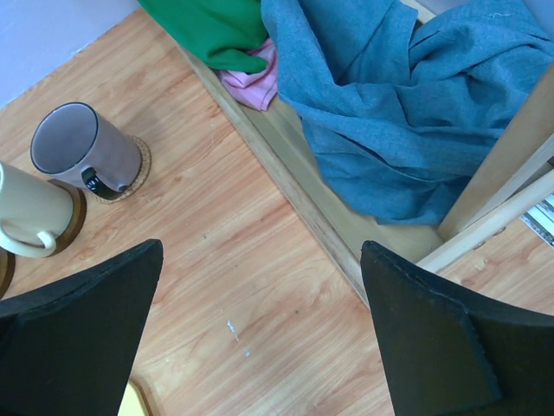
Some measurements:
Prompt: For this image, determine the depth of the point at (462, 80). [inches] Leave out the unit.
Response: 9.9

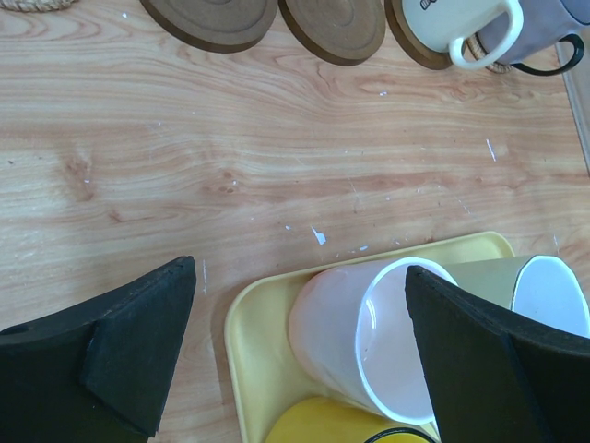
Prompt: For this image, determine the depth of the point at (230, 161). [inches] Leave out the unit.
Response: 10.2

